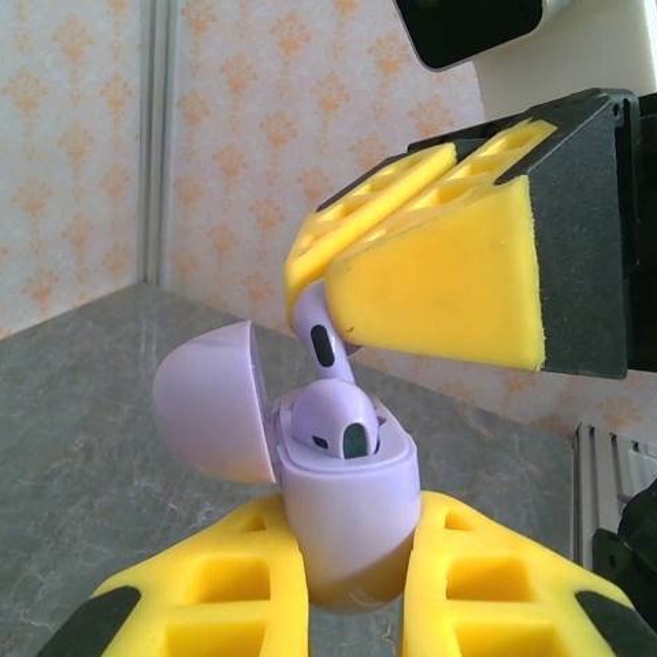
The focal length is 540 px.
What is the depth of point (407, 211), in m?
0.106
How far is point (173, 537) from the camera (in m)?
0.462
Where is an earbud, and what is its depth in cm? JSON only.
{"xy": [334, 420], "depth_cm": 8.3}
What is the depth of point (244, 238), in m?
0.848
